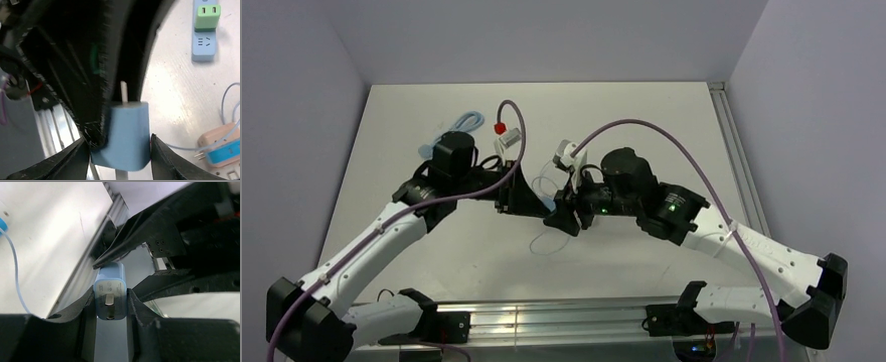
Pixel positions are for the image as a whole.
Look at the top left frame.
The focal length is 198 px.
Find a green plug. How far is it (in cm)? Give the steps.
Location: (208, 16)
Endpoints: (195, 18), (219, 18)
Apparent size = 219 − 195 = 24 px
True size ≈ 4.1 cm
Distance = focal length × true size ÷ apparent size = 198 × 4.1 ÷ 24 = 33.8 cm
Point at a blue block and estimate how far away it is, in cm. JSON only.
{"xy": [225, 149], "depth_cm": 25.2}
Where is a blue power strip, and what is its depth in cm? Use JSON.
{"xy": [204, 44], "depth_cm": 38.7}
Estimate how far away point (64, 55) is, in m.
0.120
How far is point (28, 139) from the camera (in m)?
0.446
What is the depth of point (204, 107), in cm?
38.3
